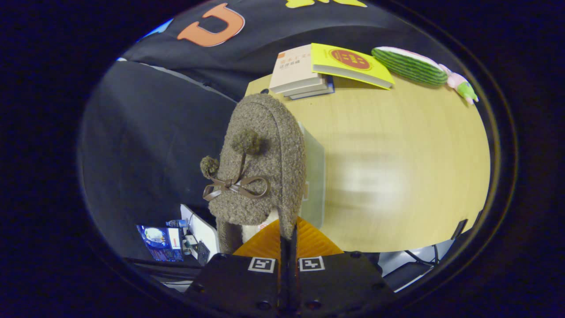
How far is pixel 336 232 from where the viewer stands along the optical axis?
342 millimetres

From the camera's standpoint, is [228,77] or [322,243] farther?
[228,77]

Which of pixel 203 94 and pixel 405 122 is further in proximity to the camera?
pixel 203 94

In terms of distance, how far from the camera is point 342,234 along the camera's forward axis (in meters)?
0.33

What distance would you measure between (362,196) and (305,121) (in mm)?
319

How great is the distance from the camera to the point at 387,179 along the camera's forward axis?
30.4 centimetres

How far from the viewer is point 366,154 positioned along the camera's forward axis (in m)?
0.34

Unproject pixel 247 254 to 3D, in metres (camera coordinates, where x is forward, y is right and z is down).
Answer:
(0.077, -0.027, 0.069)

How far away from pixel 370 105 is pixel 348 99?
8.0 cm

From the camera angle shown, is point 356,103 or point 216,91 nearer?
point 356,103

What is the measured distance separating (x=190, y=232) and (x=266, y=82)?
1.18 meters

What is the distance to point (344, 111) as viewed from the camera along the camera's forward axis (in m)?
0.40

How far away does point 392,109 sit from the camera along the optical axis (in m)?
0.32

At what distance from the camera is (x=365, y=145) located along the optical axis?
35.0cm

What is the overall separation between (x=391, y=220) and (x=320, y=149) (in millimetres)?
292

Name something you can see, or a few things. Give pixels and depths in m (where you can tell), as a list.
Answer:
- table (406, 176): 0.277 m
- shoe (258, 163)
- clear storage box (314, 176)
- plush toy (410, 66)
- bench (397, 154): 0.298 m

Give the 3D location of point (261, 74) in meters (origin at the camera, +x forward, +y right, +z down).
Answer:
(0.682, -0.156, -0.603)

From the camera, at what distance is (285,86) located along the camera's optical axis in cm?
39.7
